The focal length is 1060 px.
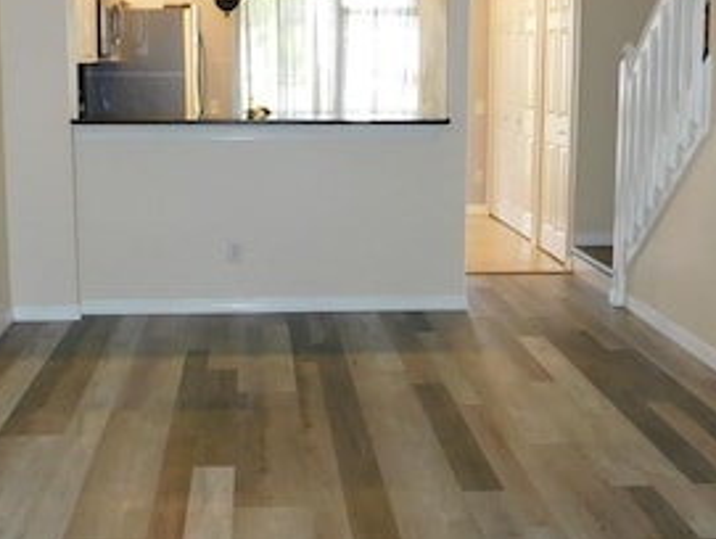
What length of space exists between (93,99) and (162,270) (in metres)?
1.05

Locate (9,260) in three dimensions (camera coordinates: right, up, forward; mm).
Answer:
(-1847, 53, 5587)

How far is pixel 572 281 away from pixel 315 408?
295 cm

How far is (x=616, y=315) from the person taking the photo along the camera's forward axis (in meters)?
5.89

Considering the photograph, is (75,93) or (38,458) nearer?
(38,458)

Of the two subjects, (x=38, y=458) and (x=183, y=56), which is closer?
(x=38, y=458)

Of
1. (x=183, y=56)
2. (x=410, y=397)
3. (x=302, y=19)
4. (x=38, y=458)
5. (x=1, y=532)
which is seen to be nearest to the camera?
(x=1, y=532)

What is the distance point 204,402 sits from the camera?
4.38 meters

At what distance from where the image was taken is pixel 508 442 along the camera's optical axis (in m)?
3.95

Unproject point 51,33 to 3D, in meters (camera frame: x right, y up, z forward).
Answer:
(-1.59, 1.22, 5.40)

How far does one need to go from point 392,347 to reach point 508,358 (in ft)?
1.90

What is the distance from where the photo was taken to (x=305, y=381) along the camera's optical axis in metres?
4.69

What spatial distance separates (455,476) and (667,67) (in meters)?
2.80

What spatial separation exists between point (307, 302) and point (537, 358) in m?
1.50

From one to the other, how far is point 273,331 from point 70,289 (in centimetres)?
115

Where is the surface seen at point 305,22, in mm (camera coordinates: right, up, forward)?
(-451, 2099, 8898)

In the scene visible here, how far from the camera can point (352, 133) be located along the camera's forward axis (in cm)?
586

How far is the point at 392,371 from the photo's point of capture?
4857mm

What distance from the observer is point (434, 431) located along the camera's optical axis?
4.06 meters

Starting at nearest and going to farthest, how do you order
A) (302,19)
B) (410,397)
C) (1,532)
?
(1,532) < (410,397) < (302,19)

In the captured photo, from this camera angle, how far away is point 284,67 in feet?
29.3

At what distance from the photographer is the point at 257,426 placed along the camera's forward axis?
4.10 metres

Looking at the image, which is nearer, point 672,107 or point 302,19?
point 672,107
